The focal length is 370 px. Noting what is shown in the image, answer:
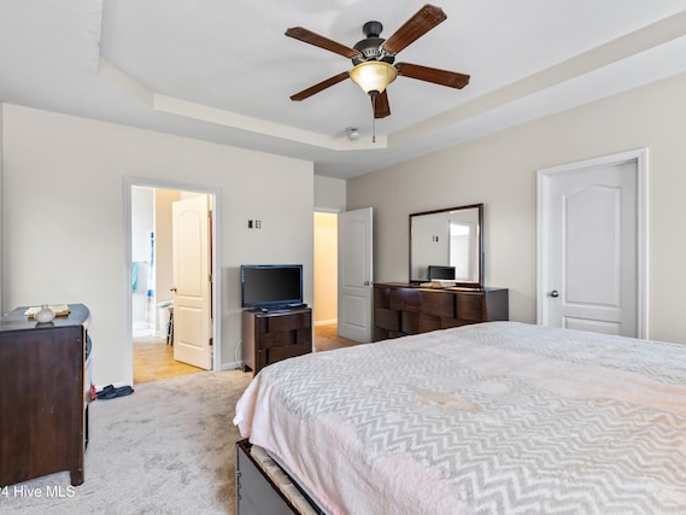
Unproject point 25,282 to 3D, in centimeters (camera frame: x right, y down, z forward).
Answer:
(-269, 22, 322)

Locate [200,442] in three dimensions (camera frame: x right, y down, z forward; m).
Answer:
(-0.96, 1.25, 2.54)

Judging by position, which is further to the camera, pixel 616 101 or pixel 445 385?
pixel 616 101

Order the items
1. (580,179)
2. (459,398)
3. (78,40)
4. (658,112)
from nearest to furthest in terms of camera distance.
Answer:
1. (459,398)
2. (78,40)
3. (658,112)
4. (580,179)

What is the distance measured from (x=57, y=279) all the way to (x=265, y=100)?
7.99 feet

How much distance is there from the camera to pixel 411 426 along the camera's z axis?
1030 mm

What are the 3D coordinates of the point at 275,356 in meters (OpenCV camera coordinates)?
(-0.73, 1.08, 4.06)

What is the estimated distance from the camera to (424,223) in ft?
15.2

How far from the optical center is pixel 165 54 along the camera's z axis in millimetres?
2663

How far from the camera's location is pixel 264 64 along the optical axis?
9.13 ft

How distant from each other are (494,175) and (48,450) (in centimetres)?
411

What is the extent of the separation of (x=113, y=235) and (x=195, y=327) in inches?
54.2

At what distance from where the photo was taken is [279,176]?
4671 mm

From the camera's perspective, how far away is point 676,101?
263 centimetres

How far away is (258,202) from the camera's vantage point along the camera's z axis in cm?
452

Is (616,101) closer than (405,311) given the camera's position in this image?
Yes

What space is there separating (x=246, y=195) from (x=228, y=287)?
3.59ft

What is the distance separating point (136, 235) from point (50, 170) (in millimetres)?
4068

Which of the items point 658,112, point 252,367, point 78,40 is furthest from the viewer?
point 252,367

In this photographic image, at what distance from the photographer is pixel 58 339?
2.04m

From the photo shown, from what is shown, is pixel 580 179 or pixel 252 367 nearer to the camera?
pixel 580 179

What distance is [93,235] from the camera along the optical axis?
351cm

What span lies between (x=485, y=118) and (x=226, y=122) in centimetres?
249
